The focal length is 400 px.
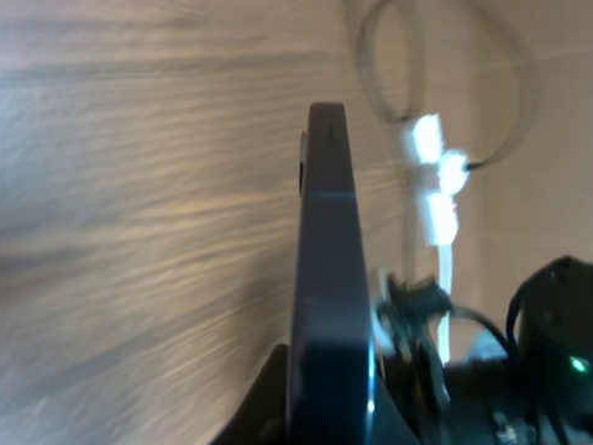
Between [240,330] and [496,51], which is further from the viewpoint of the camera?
[496,51]

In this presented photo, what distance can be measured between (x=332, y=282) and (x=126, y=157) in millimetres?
205

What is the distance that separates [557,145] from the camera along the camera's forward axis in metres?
0.779

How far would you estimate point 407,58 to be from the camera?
22.24 inches

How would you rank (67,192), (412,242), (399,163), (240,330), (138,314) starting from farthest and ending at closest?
1. (412,242)
2. (399,163)
3. (240,330)
4. (138,314)
5. (67,192)

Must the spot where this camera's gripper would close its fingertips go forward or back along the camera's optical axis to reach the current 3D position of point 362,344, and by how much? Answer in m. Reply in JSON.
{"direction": "back", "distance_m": 0.040}

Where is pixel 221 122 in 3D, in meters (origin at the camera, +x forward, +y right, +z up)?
(0.292, -0.054, 0.072)

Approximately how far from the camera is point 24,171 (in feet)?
0.632

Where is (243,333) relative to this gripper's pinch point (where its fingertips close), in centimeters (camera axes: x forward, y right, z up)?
(21.7, -4.1, -5.2)

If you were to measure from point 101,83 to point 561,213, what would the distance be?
86.5 centimetres

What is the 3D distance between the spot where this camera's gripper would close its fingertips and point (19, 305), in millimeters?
164

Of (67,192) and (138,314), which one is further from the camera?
(138,314)

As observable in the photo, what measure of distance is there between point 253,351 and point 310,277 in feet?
0.904

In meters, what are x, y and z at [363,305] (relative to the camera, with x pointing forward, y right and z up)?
(0.060, 0.010, -0.012)

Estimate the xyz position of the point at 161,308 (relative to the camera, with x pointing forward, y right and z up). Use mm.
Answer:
(253, -85, -54)

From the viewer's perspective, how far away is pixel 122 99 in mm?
232

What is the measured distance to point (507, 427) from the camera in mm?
225

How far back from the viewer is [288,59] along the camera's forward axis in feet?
1.158

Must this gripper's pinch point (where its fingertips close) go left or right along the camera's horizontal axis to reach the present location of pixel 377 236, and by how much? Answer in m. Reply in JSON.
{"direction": "right", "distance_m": 0.099}

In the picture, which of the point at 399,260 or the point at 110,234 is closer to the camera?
the point at 110,234

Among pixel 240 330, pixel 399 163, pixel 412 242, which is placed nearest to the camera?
pixel 240 330

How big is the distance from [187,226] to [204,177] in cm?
3.7

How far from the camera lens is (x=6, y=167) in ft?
0.614

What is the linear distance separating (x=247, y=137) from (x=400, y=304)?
0.557 ft

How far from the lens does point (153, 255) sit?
24.9cm

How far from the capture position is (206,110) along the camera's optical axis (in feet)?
0.923

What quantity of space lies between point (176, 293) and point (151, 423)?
0.262 ft
